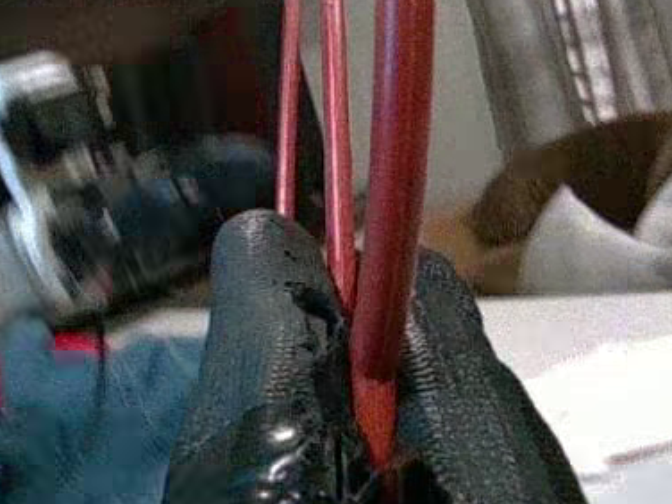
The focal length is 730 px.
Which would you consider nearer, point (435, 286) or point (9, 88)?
point (435, 286)

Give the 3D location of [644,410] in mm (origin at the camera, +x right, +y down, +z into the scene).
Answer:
(220, 112, 544)

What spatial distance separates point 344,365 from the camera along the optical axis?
0.07m

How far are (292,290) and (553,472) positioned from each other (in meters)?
0.03

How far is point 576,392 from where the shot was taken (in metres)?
0.58

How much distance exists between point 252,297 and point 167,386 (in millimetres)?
514

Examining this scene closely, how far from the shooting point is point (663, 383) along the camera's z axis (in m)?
0.57

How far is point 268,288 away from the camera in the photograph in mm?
72

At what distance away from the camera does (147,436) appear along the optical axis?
51.3 cm

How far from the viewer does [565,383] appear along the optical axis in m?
0.60

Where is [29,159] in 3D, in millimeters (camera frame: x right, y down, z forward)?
(-154, -46, 349)

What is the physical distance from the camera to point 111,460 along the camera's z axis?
49.5 cm

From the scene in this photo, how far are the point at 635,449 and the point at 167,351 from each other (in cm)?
36.3

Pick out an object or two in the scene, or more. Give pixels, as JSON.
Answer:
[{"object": "hanger", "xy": [397, 47]}]

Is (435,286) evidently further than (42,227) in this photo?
No

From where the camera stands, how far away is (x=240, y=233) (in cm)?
8.7

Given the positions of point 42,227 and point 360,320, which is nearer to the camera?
point 360,320
